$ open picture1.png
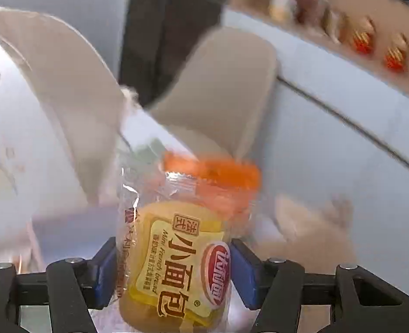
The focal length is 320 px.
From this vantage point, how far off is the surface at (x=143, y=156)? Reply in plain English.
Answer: Estimated at 56.7 cm.
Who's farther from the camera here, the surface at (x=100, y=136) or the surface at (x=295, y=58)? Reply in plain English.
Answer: The surface at (x=295, y=58), it's more distant.
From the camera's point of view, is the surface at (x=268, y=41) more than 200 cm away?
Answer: No
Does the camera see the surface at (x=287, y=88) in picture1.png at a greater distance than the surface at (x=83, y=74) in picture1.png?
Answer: Yes
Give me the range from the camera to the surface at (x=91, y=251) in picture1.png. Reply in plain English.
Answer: Its depth is about 38.5 cm.
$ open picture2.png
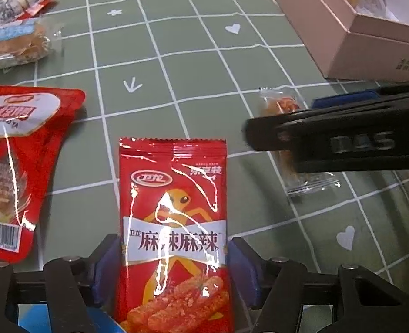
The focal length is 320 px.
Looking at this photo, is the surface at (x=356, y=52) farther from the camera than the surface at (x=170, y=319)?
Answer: Yes
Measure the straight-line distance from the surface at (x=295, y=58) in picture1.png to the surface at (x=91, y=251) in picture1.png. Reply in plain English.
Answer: Straight line: 101.8 cm.
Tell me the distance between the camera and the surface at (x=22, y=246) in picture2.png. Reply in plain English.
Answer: It's roughly 14.3 cm from the lens.
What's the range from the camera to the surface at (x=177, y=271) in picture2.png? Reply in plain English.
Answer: It's about 13.6 cm away.
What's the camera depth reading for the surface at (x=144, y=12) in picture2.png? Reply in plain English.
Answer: The depth is 28.0 cm.
